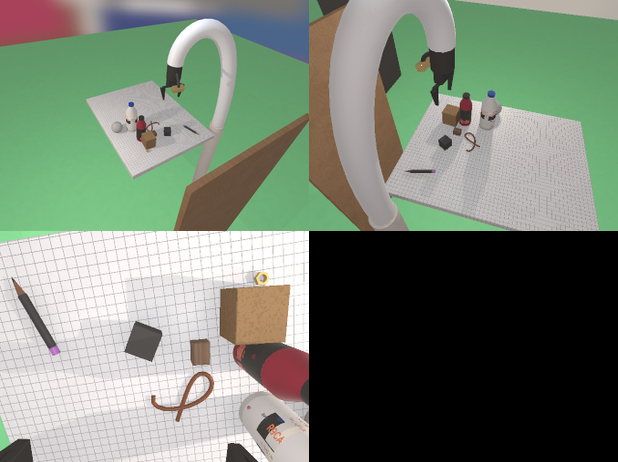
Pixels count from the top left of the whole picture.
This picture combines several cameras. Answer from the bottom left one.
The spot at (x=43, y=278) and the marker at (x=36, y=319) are 6cm apart.
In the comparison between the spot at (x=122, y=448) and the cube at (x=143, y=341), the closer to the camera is the cube at (x=143, y=341).
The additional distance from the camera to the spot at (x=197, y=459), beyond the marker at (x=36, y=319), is 6cm.
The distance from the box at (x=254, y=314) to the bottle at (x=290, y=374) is 8cm.
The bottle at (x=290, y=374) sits 23cm from the camera.
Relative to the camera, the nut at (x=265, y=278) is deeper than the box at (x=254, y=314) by 6cm.
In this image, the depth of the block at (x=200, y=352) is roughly 33cm.
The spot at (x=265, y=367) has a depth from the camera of 26cm.
